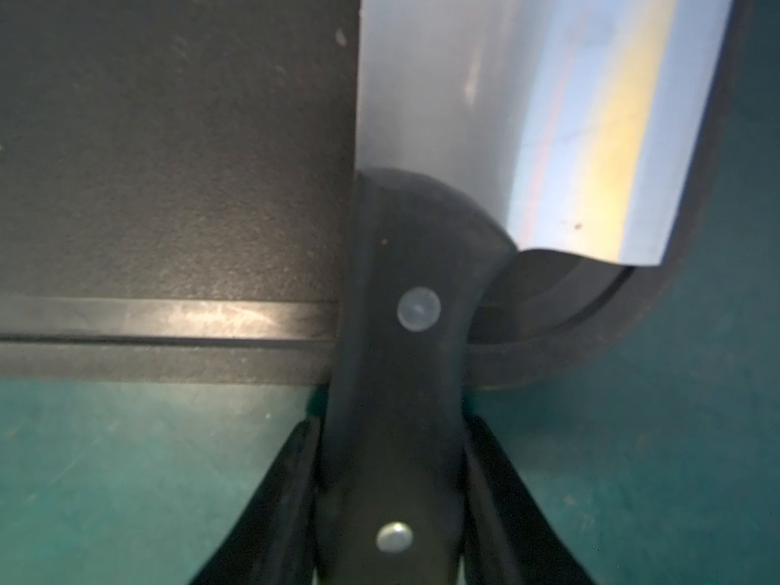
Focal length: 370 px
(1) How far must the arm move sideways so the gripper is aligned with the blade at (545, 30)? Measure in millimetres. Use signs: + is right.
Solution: 27
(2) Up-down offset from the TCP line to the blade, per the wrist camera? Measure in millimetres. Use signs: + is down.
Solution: -90
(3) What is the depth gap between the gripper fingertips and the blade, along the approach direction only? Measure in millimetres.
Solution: 17
